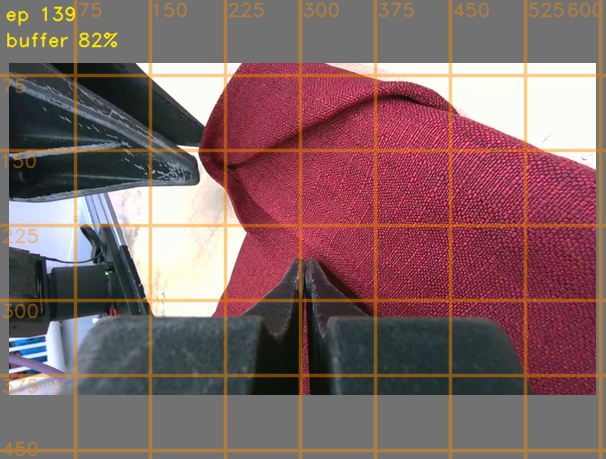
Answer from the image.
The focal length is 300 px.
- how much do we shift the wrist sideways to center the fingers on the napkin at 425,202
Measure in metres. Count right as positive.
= 0.04
